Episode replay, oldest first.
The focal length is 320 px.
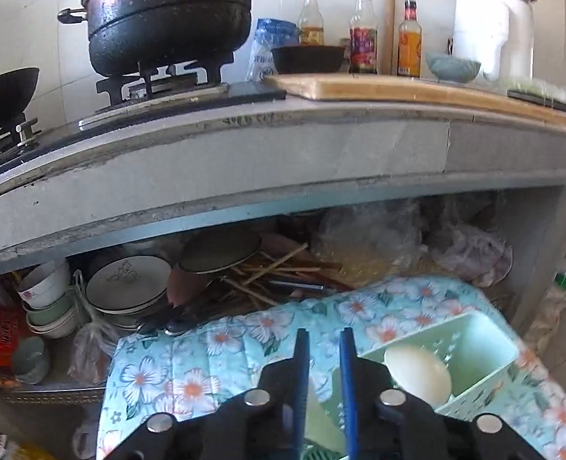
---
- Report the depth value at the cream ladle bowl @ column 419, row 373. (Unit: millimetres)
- 173 mm.
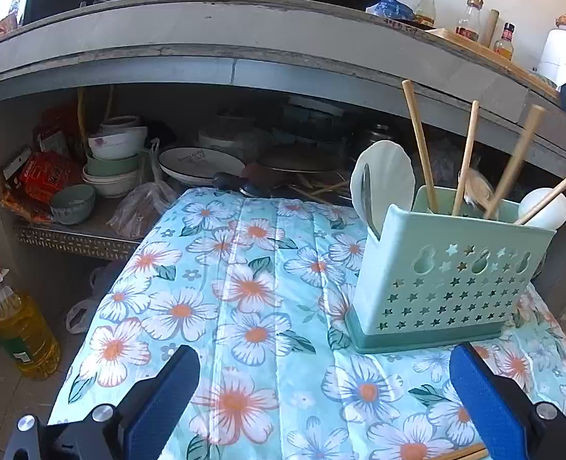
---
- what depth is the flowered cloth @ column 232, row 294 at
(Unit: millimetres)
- 297 mm.
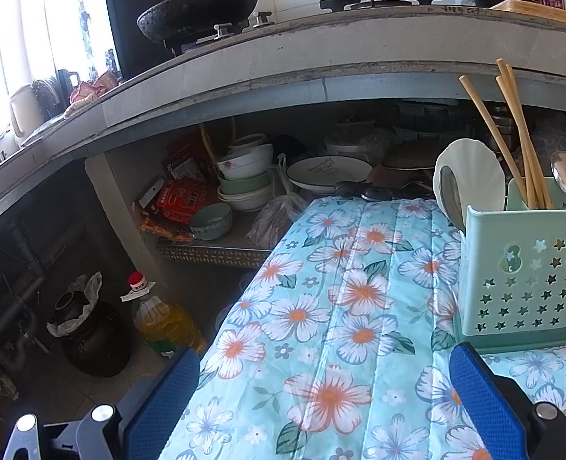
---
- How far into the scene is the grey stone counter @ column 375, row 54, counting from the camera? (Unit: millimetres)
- 302 mm.
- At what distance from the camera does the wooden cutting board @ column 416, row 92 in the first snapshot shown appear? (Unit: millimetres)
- 282 mm.
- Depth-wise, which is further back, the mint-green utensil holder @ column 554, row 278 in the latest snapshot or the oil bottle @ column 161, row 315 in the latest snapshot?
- The oil bottle.
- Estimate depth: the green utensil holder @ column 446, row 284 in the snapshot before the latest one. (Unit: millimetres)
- 236 mm.
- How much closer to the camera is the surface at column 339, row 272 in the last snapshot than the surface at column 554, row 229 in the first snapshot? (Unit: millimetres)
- 119 mm.
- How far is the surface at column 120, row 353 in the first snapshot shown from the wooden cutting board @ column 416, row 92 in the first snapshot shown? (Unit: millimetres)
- 506 mm.
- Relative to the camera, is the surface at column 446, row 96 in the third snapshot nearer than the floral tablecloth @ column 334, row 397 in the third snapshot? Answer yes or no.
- No.
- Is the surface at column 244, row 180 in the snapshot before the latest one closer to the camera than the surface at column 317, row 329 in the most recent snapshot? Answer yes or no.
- No.
